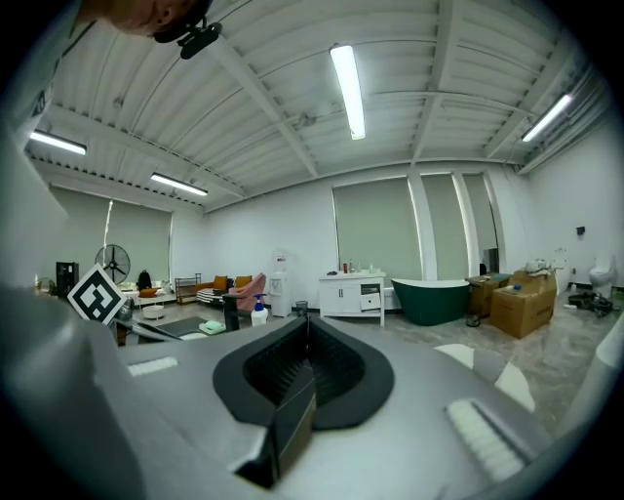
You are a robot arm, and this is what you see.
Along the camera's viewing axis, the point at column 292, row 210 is 157.4 inches out.
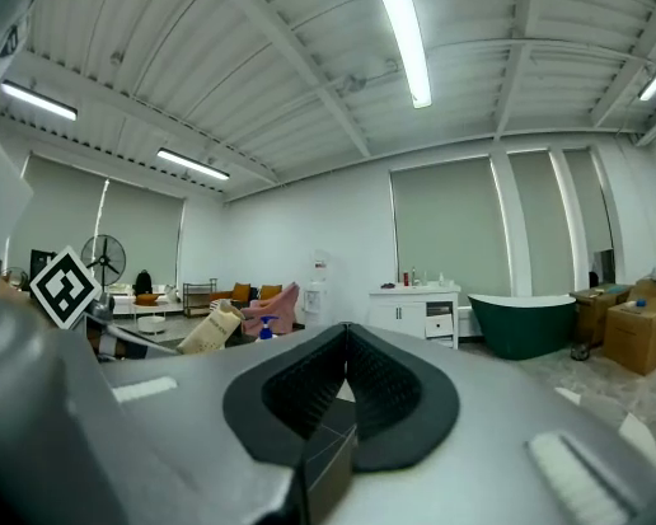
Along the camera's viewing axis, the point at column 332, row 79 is 69.5 inches out.
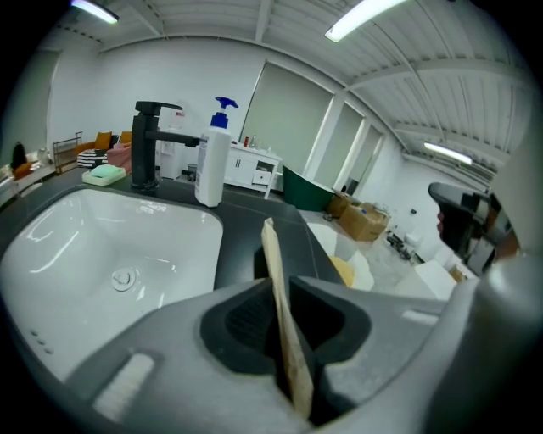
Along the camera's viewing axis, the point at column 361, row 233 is 103.9 inches out.
